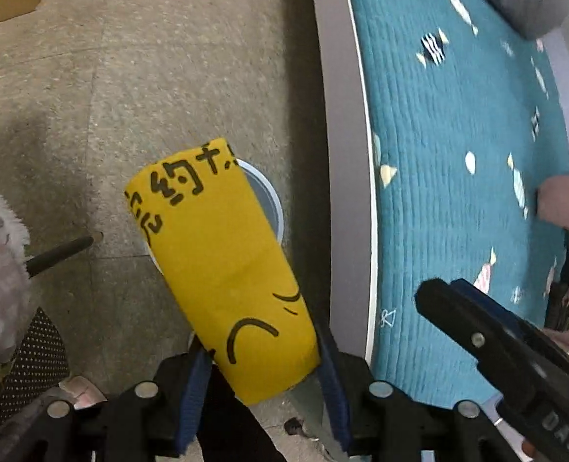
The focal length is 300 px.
Distance from camera to pixel x=46, y=154: does it exceed 20 cm?
(a) Yes
(b) No
(a) Yes
Which is nearer to us in this shot, pixel x=315, y=294 or pixel x=178, y=243?
(a) pixel x=178, y=243
(b) pixel x=315, y=294
(a) pixel x=178, y=243
Which is further into the scene, pixel x=131, y=61 or pixel x=195, y=360?
(a) pixel x=195, y=360
(b) pixel x=131, y=61
(b) pixel x=131, y=61
